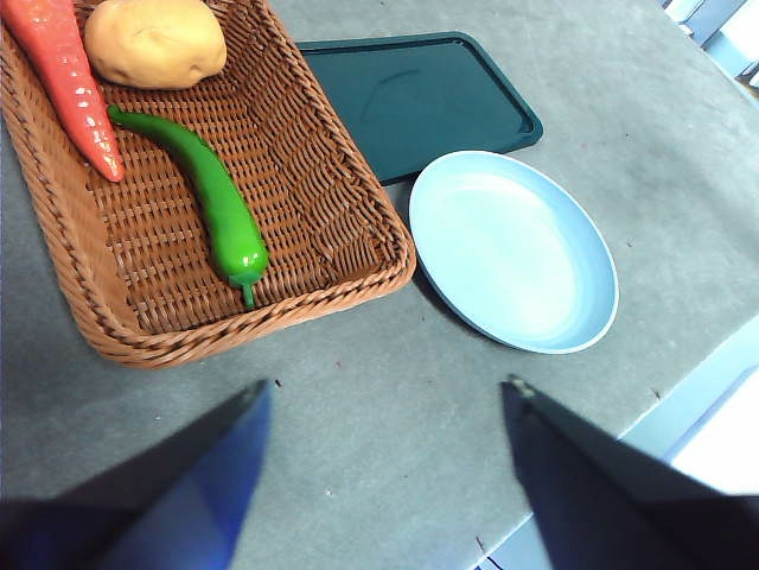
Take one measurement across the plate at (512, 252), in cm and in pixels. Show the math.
Physical span ≈ 19.5 cm
Edge pixels: (426, 167), (598, 339)
Span in pixels = √((598 − 426)² + (339 − 167)²) = 243 px
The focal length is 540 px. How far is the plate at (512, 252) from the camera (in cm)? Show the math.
Depth = focal length × physical span / span in pixels = 540 × 19.5 / 243 = 43.3 cm
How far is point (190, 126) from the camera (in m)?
0.39
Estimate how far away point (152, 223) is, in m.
0.34
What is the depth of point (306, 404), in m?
0.33
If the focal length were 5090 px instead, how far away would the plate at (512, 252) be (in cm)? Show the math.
Depth = focal length × physical span / span in pixels = 5090 × 19.5 / 243 = 408.5 cm
